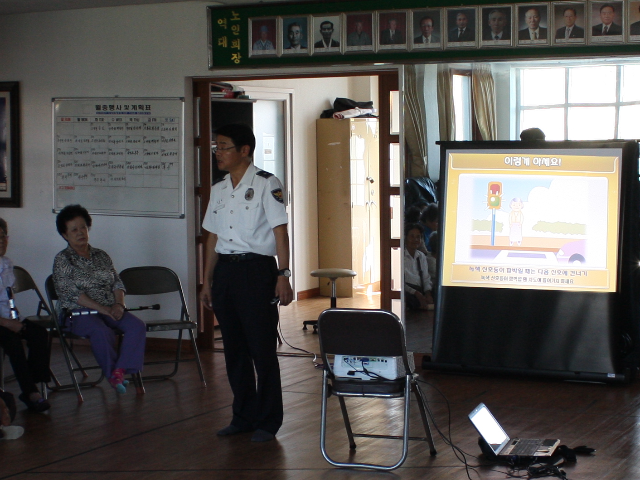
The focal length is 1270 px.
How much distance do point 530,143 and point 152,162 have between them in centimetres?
307

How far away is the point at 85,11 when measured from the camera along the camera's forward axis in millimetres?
10321

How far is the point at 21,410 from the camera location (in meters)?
7.86

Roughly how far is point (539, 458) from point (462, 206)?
302 centimetres

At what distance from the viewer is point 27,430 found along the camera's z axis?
7.32 m

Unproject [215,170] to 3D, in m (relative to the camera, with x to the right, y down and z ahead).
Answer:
(-0.87, -0.57, 10.45)

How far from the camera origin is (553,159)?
877 centimetres

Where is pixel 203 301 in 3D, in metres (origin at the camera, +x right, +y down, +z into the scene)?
(-0.91, 0.48, 9.82)

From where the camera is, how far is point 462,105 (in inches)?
367

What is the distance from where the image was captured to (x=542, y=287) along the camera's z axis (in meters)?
8.75

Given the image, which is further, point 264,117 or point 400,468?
point 264,117

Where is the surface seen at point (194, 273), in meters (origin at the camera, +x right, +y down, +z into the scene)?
(-1.01, 0.27, 10.15)

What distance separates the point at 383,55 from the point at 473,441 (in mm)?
3598

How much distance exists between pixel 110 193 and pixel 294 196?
333cm

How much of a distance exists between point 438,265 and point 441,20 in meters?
1.80

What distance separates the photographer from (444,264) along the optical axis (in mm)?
9064

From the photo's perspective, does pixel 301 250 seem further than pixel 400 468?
Yes

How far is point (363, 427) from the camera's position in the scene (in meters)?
7.38

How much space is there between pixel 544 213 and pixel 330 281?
383 cm

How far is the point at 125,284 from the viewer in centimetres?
968
